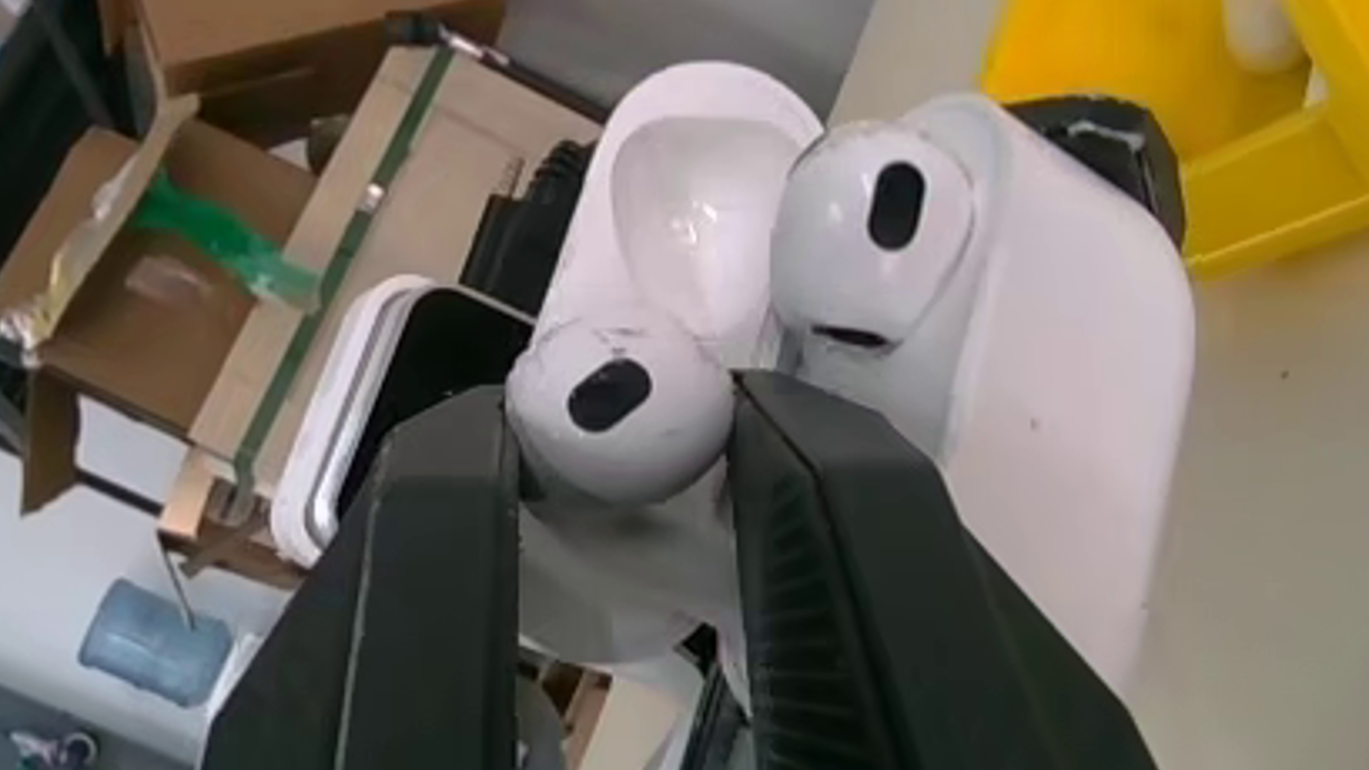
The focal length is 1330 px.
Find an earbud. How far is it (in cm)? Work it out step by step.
Position in the image: (624, 403)
Opposite edges: (510, 406), (731, 406)
Size in pixels = 731 - 510 = 221 px
Real size ~ 1.6 cm
Distance from the camera = focal length * real size / size in pixels = 1330 * 1.6 / 221 = 9.6 cm
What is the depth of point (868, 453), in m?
0.078
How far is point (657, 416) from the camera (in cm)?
9.4
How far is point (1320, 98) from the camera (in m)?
0.283
